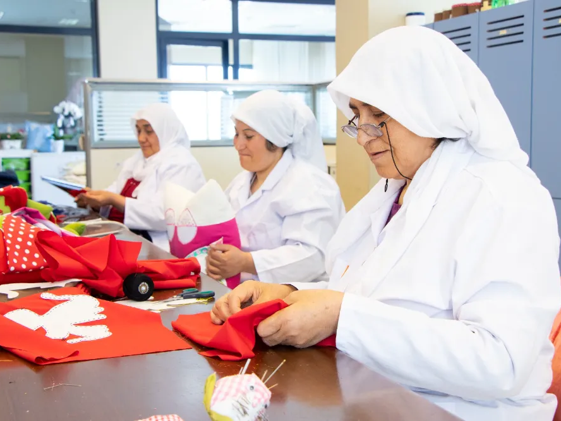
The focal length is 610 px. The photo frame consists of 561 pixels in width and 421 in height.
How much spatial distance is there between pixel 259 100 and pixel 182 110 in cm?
252

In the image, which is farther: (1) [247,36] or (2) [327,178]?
(1) [247,36]

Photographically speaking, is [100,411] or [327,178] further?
[327,178]

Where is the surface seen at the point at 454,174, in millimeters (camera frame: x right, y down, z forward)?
(360, -74, 1263)

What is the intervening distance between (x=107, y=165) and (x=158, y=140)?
3.21ft

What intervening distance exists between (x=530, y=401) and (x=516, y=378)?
0.16 meters

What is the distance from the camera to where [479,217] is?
3.74 feet

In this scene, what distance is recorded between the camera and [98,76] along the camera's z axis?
7865mm

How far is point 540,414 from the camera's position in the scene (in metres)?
1.18

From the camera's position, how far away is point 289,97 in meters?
2.76

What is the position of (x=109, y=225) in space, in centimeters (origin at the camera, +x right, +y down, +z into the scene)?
(-79, 7, 279)

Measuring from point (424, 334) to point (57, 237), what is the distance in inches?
35.9

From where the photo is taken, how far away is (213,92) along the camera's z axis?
5152 mm

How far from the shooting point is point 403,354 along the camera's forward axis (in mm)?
1092

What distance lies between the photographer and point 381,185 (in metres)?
1.55

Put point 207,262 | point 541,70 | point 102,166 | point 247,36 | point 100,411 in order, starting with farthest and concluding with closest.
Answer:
point 247,36 > point 102,166 > point 541,70 > point 207,262 > point 100,411

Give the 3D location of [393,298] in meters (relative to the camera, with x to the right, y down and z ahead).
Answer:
(0.23, 0.18, 1.23)

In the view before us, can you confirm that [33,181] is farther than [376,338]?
Yes

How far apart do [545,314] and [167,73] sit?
7.76 meters

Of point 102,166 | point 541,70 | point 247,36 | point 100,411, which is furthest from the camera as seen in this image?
point 247,36

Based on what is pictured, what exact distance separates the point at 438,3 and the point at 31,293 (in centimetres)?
388

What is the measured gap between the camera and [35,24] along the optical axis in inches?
305

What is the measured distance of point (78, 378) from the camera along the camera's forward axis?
36.2 inches
